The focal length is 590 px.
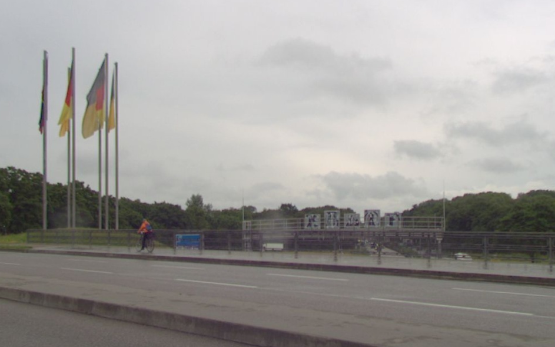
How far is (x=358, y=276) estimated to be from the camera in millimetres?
18875

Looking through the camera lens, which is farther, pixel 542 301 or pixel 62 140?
pixel 62 140

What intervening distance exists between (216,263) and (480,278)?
11.2 metres

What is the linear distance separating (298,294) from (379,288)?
2.96 meters

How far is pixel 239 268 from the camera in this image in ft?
76.5

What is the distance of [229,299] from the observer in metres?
10.8

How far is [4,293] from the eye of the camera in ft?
34.5

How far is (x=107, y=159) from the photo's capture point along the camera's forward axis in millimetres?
62866

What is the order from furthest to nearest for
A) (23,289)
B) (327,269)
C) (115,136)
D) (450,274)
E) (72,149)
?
(115,136)
(72,149)
(327,269)
(450,274)
(23,289)

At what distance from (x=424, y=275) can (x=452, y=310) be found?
335 inches

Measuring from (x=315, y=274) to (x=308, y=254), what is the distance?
6.53 metres

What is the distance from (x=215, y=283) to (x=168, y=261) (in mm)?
12017

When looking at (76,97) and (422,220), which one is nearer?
(422,220)

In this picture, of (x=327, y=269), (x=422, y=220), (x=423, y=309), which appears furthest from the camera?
(x=422, y=220)

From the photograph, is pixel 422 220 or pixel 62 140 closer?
pixel 422 220

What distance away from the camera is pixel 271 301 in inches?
416

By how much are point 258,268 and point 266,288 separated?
9.12m

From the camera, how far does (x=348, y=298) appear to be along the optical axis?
11.4m

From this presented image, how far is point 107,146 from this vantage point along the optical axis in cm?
6303

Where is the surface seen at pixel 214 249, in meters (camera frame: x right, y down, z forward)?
(-3.34, 3.94, 30.94)

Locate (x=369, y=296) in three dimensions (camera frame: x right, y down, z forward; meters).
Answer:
(1.87, 2.43, 11.83)

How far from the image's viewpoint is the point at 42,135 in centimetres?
6519

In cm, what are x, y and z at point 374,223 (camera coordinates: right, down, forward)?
(841, 429, 5151)
